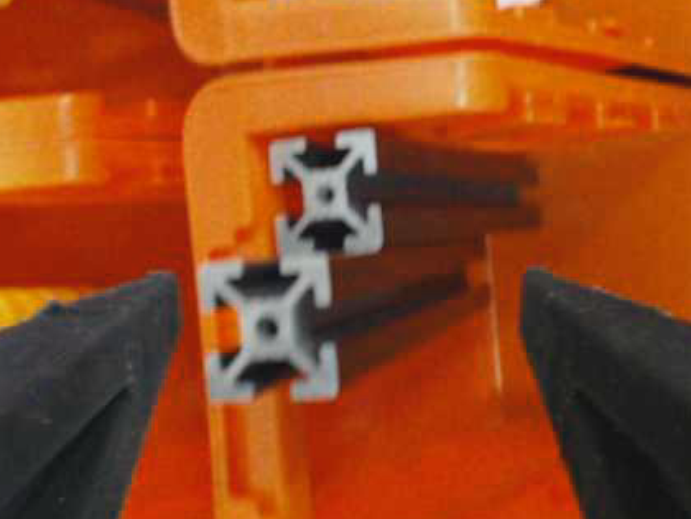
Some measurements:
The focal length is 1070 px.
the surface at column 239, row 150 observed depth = 19.0 cm
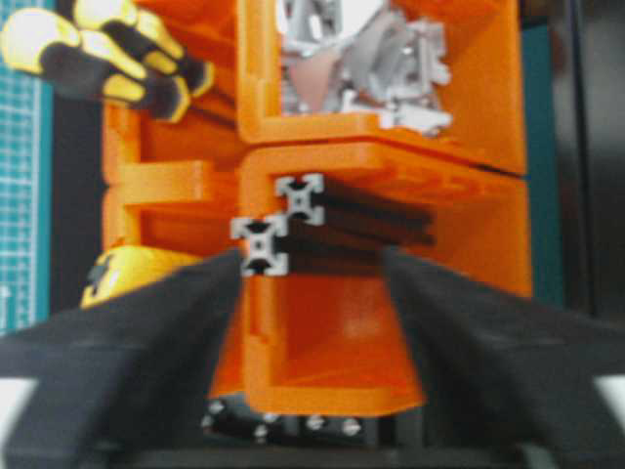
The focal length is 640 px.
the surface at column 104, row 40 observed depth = 27.2 cm
